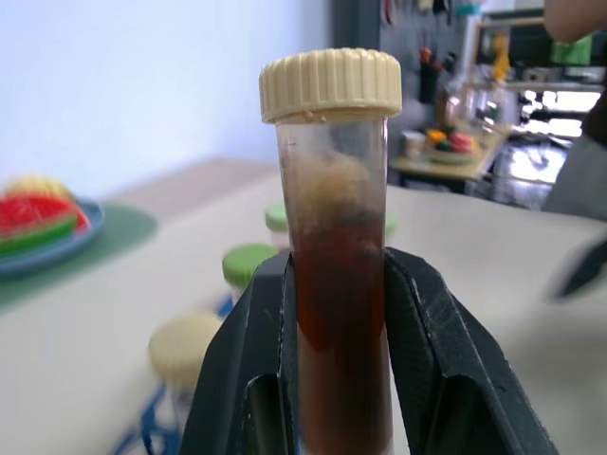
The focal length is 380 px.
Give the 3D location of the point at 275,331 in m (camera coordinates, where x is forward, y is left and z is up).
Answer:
(0.064, 0.005, -0.018)

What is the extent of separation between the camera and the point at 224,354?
0.063 m

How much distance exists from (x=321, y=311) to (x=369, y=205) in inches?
1.06

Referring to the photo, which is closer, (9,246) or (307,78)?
(307,78)

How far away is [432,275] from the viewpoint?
0.253 ft

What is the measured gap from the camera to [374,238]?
8.5cm

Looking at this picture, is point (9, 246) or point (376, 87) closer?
point (376, 87)

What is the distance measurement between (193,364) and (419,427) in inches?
4.78

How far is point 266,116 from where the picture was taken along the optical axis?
3.22 inches

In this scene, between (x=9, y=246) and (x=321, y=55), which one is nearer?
(x=321, y=55)

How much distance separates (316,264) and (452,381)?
0.038 m

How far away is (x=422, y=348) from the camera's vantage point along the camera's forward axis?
63mm

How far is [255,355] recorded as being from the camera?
0.060 metres

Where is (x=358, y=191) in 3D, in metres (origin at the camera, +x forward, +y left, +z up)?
(0.081, -0.012, 0.008)

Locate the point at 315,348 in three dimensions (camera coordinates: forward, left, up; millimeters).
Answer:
(90, -3, -29)

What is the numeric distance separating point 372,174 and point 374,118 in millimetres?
12

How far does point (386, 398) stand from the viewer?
0.314 feet

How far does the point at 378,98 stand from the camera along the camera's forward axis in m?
0.077

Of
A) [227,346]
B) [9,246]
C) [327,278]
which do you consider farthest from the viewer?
[9,246]

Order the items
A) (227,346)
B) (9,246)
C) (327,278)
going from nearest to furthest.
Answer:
(227,346), (327,278), (9,246)

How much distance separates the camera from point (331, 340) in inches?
3.44

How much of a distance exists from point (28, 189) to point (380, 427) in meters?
0.584

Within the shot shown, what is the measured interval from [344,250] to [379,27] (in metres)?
1.096
